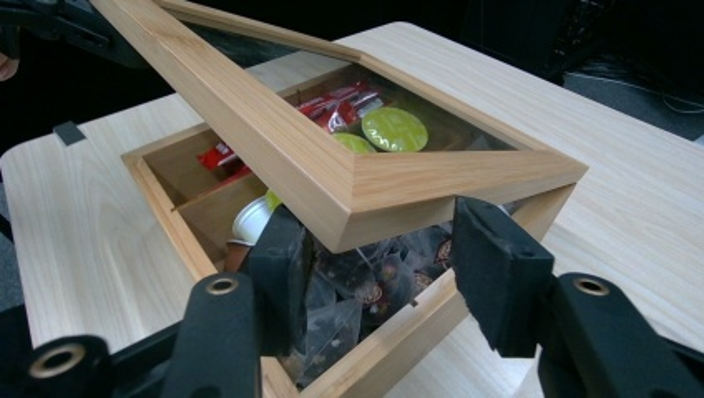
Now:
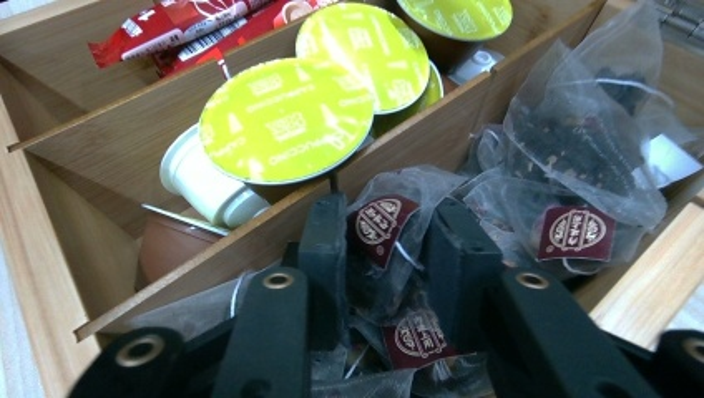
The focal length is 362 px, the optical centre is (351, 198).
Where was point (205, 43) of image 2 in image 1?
hidden
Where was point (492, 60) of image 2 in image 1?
hidden
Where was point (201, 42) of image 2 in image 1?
hidden
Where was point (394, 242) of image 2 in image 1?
[356, 250]
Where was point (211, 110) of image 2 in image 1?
[270, 192]
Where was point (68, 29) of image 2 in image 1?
[181, 147]
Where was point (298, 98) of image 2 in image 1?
hidden
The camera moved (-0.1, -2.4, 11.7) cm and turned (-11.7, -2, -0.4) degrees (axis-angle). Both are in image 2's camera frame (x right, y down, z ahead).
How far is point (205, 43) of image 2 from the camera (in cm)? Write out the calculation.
Same point in image 1: hidden, so can't triangulate
Depth by eye ≈ 15.0 cm
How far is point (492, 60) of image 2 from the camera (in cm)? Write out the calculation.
Same point in image 1: hidden, so can't triangulate
Depth by eye ≈ 17.6 cm
